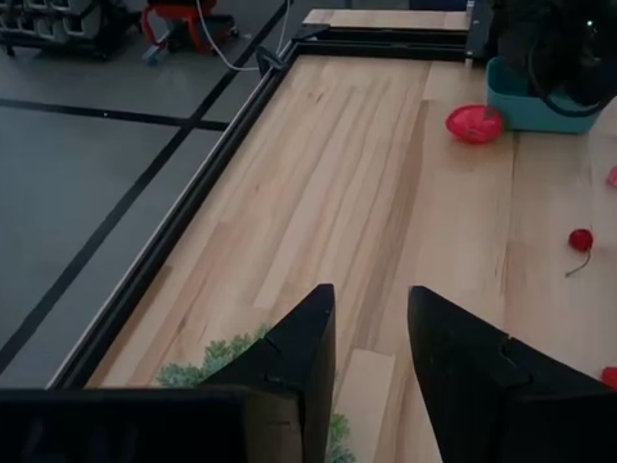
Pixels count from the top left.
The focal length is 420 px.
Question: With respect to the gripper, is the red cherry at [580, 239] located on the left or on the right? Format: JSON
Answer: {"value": "right"}

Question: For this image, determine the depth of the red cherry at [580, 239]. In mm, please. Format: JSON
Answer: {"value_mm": 444}

